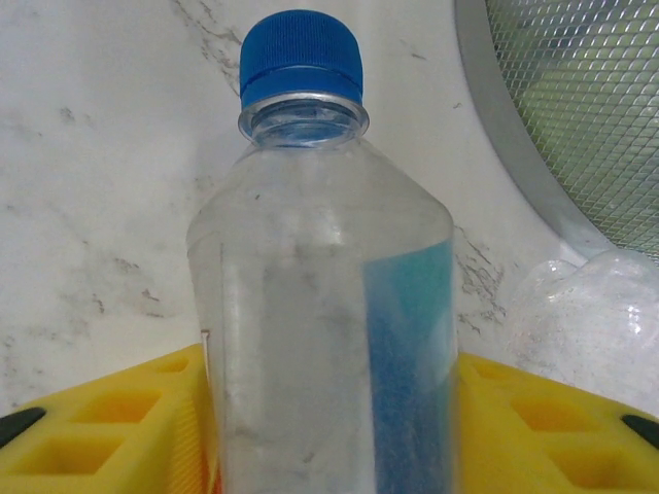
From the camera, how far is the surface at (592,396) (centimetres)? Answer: 7.0 cm
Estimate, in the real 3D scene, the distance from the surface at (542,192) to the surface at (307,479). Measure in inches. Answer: 5.5 in
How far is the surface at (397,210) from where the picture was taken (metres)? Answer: 0.076 m
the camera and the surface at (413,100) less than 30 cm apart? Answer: Yes
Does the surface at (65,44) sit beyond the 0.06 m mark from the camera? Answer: Yes
